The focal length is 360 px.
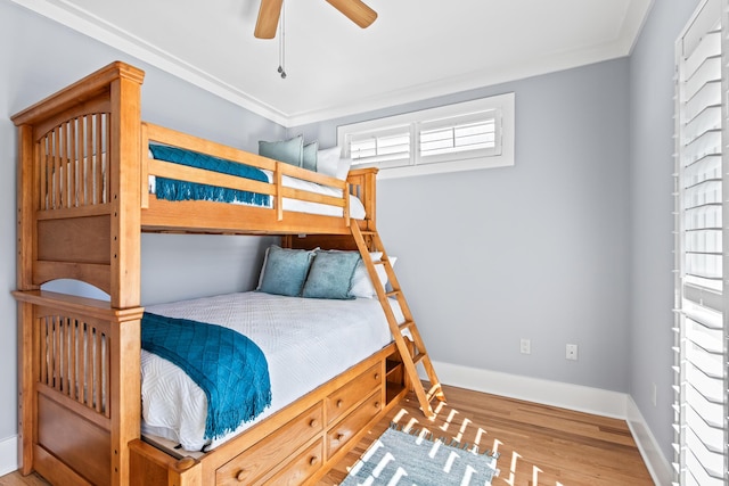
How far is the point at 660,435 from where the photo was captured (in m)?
1.77

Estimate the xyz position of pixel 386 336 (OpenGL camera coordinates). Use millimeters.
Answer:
(159, -670, -2586)

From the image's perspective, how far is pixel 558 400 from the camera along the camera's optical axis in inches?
104

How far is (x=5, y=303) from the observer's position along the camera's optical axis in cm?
192

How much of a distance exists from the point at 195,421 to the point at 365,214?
6.77 feet

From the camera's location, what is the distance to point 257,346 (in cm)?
157

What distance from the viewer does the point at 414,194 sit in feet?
10.5

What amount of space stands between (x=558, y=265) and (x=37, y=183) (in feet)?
10.7

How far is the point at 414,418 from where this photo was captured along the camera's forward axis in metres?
2.43

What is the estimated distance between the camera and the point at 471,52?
8.65 feet

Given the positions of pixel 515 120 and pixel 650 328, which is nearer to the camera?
pixel 650 328

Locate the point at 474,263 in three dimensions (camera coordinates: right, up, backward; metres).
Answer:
(0.90, -0.17, -2.95)

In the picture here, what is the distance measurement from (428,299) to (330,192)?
1.28 meters

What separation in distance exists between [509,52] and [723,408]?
2.46 metres

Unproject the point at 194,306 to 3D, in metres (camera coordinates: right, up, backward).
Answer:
(-1.16, -0.43, -2.45)

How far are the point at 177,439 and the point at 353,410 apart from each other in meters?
1.07

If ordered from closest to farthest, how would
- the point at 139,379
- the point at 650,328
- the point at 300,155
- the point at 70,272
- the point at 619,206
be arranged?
the point at 139,379 < the point at 70,272 < the point at 650,328 < the point at 619,206 < the point at 300,155

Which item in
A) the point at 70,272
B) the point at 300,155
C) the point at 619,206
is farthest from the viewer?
the point at 300,155

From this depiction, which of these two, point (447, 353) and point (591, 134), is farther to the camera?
point (447, 353)

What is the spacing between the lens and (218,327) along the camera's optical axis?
1.71 meters

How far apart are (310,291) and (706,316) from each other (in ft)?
7.35

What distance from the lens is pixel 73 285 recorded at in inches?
85.2

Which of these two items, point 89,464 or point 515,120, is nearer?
point 89,464
